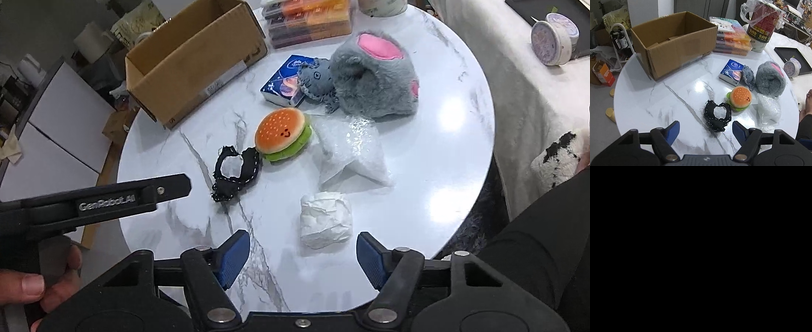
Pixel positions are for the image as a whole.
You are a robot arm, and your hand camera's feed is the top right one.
Edge to edge, how wide is the blue tissue pack at column 731, row 72? Give it in millimeters. No need to be exact. Number only. 51
Of the round white marble table at column 647, row 100 and the small grey plush at column 748, row 75, which one is farther from the camera? small grey plush
checking depth order, the plastic liner at column 763, row 25 or the black tray at column 801, row 60 nearer the camera? plastic liner
In this picture, how far from the camera is the blue tissue pack at column 731, row 72? Give it in millimeters. No need to be exact. Number only. 299
